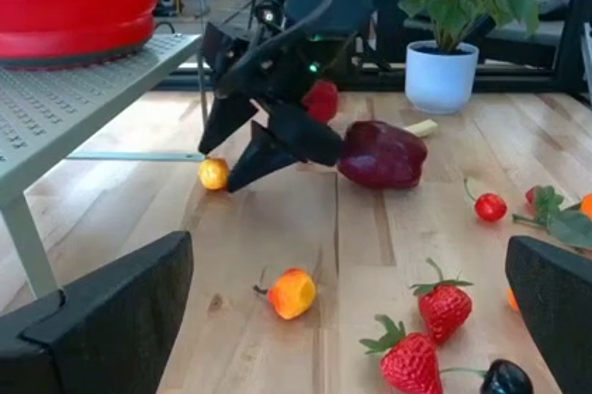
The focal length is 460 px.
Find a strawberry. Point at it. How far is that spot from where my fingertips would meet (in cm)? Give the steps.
Where the fingertips would meet: pixel (352, 252), depth ≈ 11.0 cm
Strawberry: pixel (408, 365), depth ≈ 23.7 cm
Forward = object depth - fingertip depth = 23.7 - 11.0 = 12.7 cm
Right of the fingertips ≈ 4.1 cm
Down from the fingertips ≈ 8.1 cm
Total distance = √(forward² + right² + down²) = √(12.7² + 4.1² + 8.1²) = 15.6 cm
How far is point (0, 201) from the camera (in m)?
0.187
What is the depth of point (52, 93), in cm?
28.6
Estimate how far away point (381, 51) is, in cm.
85.3
